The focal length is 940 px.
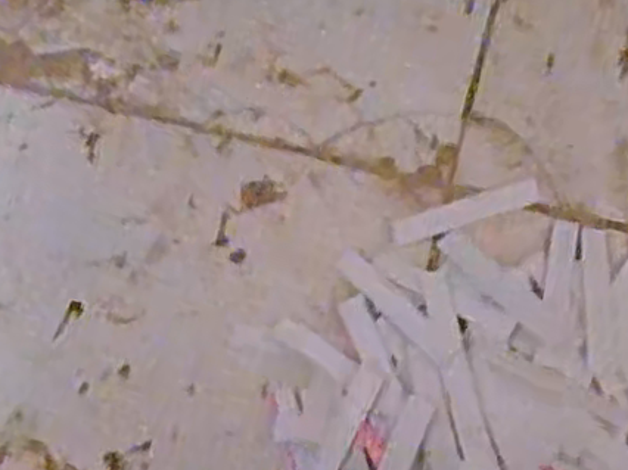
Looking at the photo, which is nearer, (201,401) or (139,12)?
(201,401)

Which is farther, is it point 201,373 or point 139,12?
point 139,12

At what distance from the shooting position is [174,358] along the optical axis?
0.488m

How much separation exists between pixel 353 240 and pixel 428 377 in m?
0.082

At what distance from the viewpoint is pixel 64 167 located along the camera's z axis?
51.8cm

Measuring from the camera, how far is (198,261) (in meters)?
0.501

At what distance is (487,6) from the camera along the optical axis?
528 millimetres

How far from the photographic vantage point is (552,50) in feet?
1.701

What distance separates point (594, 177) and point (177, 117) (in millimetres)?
231

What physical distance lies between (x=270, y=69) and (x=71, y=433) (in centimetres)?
21.9

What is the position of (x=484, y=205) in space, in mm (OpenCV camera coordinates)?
(91, -16, 499)

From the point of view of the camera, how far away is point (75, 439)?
48.2 cm

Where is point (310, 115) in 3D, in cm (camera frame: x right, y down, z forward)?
(-0.2, -6.6, 51.9)

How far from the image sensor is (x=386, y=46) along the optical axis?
52.9 cm

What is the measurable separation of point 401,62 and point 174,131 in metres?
0.132

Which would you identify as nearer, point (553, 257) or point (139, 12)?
point (553, 257)

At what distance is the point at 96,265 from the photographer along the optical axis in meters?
0.504

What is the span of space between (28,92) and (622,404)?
0.356 meters

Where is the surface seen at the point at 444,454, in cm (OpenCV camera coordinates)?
(6.1, 10.3, 44.3)

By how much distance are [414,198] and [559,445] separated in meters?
0.146

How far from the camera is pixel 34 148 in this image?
1.707ft
